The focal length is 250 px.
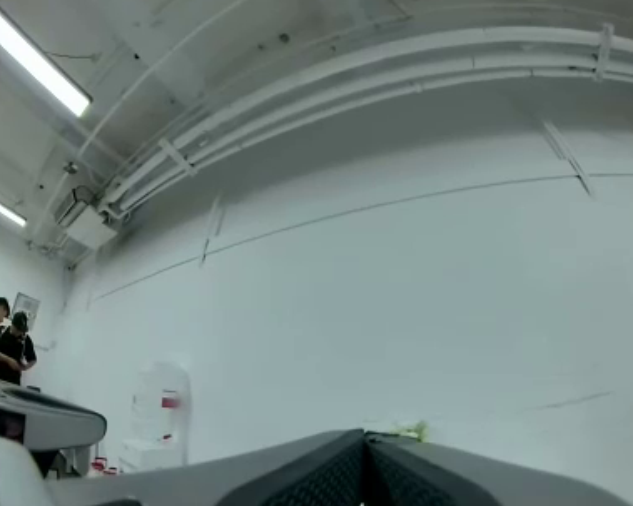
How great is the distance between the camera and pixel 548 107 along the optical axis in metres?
1.340

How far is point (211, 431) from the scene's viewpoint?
117.4 centimetres

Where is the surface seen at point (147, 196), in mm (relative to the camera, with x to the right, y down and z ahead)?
(-1729, -626, 2466)

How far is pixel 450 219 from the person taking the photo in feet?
3.897

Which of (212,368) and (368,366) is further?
(212,368)

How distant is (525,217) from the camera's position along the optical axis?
100.3cm

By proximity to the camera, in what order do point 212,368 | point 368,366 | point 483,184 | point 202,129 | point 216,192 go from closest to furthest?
point 368,366, point 483,184, point 212,368, point 202,129, point 216,192

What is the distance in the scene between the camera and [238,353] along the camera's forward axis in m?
1.352

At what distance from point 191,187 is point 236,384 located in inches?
96.49

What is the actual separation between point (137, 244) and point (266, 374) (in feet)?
9.065

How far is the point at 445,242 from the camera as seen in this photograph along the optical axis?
1132mm

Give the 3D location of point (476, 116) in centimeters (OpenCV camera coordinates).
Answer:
(111.6, -106.7, 157.1)

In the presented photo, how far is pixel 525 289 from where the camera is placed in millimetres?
837

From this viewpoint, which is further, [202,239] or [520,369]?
[202,239]

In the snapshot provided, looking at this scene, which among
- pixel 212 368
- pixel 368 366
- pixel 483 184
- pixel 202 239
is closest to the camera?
pixel 368 366

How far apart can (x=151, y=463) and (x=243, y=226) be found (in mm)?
1687

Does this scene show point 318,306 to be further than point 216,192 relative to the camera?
No

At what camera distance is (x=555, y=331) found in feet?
2.270

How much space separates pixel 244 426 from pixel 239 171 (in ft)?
7.294

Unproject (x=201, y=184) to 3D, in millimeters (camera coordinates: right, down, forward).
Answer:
(-1291, -785, 2820)

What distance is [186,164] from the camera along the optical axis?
2046 millimetres

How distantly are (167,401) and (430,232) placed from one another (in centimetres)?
177.6

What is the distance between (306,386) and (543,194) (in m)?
1.567
